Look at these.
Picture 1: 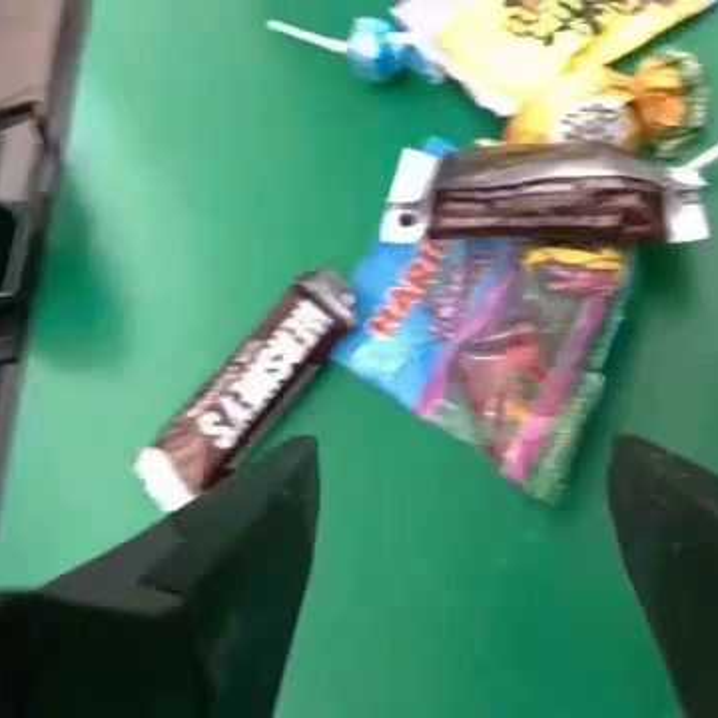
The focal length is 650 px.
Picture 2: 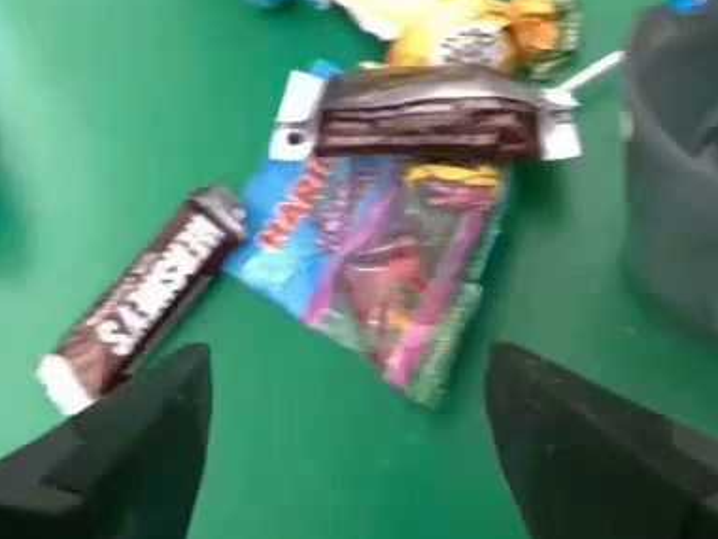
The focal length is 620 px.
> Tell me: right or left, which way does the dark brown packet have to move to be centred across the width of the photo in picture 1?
Right
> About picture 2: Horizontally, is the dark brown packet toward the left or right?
Left
